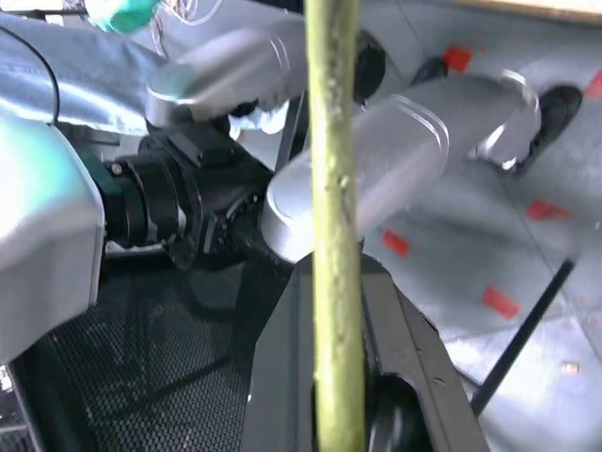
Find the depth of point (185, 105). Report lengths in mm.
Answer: Approx. 377 millimetres.
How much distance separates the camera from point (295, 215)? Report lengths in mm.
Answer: Approx. 266 millimetres.
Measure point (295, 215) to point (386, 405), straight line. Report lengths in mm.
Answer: Approx. 207 millimetres.
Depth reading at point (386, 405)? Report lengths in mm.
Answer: Approx. 64 millimetres.
